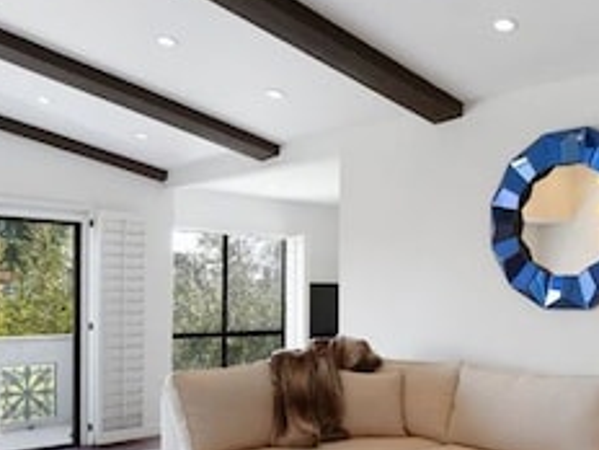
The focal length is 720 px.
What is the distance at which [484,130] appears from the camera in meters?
4.38

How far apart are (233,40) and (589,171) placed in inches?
82.3

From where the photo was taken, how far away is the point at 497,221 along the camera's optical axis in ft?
13.7

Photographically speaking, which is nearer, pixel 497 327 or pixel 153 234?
pixel 497 327

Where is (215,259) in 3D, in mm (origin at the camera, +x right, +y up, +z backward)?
(-846, -393, -7569)

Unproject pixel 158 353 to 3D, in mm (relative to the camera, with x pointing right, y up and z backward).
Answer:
(-1307, -1229, -6837)

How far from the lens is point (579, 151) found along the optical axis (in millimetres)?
3811

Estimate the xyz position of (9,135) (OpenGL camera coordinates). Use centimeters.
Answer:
(-231, 68, -615)

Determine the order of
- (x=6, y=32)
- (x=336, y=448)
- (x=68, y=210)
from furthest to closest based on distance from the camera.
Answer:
(x=68, y=210), (x=6, y=32), (x=336, y=448)

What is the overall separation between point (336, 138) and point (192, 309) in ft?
9.36

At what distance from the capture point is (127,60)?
15.2 ft

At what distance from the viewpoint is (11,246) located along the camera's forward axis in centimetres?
640

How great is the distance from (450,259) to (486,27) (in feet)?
4.84

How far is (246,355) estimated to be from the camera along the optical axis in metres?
7.66

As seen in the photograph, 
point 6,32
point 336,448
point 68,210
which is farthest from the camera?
point 68,210

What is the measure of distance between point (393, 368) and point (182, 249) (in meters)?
3.64

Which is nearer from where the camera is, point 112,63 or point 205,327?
point 112,63

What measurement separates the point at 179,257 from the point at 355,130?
2.86 meters

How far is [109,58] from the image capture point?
4.63 m

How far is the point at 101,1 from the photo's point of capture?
154 inches

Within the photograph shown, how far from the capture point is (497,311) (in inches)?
165

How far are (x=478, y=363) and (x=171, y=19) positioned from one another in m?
2.60

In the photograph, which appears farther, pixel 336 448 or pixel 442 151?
pixel 442 151
